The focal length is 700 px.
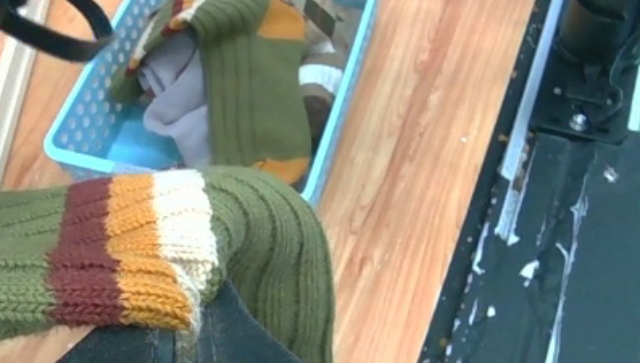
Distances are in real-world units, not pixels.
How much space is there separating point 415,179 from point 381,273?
0.293ft

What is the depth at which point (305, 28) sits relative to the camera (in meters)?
0.59

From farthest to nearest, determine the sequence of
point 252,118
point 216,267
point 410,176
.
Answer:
point 410,176 → point 252,118 → point 216,267

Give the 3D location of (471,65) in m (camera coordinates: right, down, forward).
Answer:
(0.130, -0.103, 0.650)

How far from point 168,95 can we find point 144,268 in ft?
1.49

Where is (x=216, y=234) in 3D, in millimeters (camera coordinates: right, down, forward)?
(-20, 10, 132)

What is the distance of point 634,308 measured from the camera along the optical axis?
0.52 meters

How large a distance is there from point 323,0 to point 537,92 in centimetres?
19.8

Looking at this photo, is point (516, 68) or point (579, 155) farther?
point (516, 68)

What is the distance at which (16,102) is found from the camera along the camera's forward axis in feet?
2.07

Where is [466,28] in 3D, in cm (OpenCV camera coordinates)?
(13.1, -14.2, 67.7)

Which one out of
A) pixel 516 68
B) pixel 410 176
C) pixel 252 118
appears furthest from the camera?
pixel 516 68

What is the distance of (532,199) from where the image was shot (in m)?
0.57

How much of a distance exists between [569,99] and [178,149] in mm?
327

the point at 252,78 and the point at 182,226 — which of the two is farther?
the point at 252,78

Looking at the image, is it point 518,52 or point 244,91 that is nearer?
point 244,91

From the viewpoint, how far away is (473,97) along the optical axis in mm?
629

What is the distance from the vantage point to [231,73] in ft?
1.79

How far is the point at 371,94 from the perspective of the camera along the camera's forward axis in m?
0.63

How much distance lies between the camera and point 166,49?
0.55m

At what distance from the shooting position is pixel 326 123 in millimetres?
556

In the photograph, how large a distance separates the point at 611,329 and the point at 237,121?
29.6 centimetres

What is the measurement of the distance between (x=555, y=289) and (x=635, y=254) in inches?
2.55
